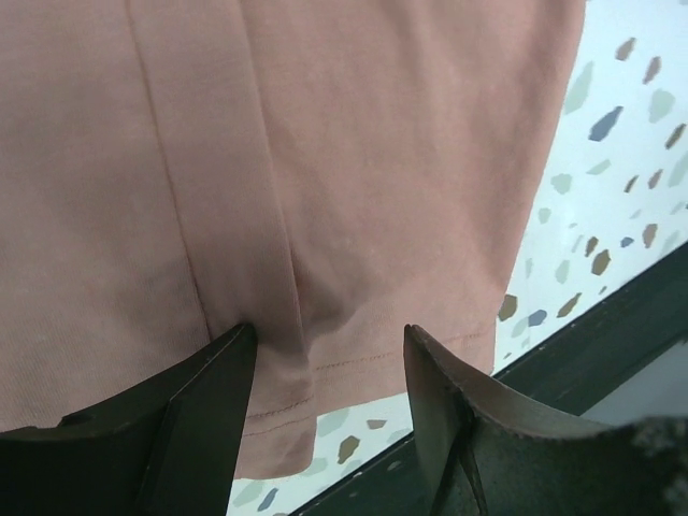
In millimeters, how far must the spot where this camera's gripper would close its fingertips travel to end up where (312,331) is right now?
14

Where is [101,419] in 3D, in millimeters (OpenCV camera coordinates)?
(-41, 26, 68)

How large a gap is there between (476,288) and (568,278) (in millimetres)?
77

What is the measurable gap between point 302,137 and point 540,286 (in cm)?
16.1

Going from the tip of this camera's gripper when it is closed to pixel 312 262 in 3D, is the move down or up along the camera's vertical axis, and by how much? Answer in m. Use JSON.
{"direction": "up", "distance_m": 0.024}

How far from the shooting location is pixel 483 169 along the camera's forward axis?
0.537ft

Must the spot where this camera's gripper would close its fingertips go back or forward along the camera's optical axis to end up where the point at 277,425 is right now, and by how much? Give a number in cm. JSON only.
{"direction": "forward", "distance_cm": 2.3}

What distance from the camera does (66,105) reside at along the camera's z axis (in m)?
0.10

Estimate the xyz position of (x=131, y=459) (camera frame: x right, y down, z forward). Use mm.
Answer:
(-33, 30, 62)

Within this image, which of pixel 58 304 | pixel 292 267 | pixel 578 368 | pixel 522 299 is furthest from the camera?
pixel 578 368

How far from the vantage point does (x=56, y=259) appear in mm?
112

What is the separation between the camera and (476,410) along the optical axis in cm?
7.4

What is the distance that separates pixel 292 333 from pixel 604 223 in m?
0.18

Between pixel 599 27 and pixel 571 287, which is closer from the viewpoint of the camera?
pixel 599 27

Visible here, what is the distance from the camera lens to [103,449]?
0.06m

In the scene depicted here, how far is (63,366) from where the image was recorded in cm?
12.4

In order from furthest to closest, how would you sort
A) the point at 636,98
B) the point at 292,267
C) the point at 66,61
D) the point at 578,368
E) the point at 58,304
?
the point at 578,368 > the point at 636,98 > the point at 292,267 > the point at 58,304 > the point at 66,61

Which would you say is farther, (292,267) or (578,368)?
(578,368)

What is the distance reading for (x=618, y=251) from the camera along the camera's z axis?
0.24m

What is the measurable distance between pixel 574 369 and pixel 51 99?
1.029 feet

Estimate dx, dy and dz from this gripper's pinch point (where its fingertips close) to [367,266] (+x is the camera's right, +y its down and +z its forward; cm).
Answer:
(1.4, -2.3, 1.0)

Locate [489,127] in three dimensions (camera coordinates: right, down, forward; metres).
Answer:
(0.052, -0.050, 0.156)

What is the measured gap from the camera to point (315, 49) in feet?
0.39

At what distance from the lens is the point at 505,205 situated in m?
0.17

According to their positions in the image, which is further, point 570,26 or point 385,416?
point 385,416

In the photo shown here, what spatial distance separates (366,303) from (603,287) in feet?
0.58

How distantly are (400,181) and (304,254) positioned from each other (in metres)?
0.04
